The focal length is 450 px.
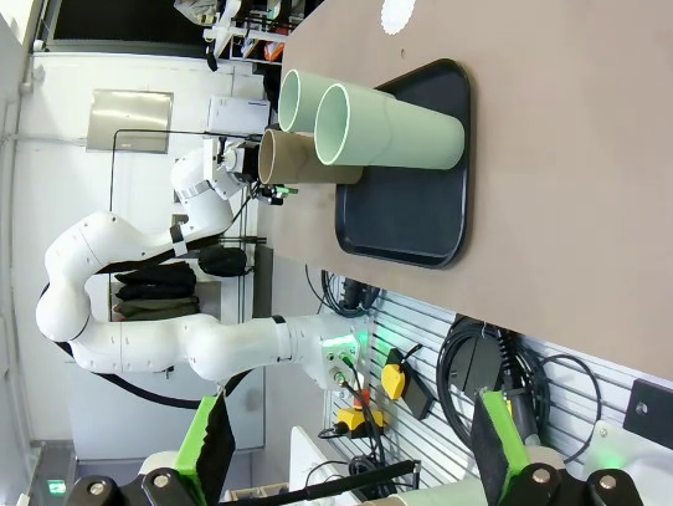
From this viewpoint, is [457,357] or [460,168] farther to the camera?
[457,357]

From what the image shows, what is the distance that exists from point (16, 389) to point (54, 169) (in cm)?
209.5

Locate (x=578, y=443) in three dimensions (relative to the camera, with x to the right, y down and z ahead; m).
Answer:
(0.317, 0.245, 0.487)

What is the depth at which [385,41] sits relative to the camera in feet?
2.163

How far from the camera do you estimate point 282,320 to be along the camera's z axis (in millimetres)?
994

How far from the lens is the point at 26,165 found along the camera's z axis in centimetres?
333.0

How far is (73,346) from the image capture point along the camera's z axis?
31.05 inches

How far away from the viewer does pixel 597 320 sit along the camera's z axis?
0.339 m

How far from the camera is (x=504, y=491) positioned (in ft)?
0.304

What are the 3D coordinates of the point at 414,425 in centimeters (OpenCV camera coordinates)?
(15.3, 33.7, 82.2)

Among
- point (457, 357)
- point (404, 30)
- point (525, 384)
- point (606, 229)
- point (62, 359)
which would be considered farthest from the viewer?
point (62, 359)

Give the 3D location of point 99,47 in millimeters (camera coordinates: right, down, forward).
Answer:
(-2307, -2036, 3639)

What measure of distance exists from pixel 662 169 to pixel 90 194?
166.22 inches

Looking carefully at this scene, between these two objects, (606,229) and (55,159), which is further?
(55,159)

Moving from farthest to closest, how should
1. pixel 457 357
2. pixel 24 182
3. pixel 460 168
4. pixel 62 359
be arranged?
1. pixel 62 359
2. pixel 24 182
3. pixel 457 357
4. pixel 460 168

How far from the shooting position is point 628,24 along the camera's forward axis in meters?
0.293

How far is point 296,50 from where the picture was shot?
3.408 ft

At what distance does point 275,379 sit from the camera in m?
4.041

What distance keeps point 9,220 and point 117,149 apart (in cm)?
121.0

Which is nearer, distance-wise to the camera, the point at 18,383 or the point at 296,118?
the point at 296,118

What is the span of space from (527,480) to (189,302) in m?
4.049

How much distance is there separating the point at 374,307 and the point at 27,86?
3.930m

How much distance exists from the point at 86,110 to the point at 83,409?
276.9 centimetres
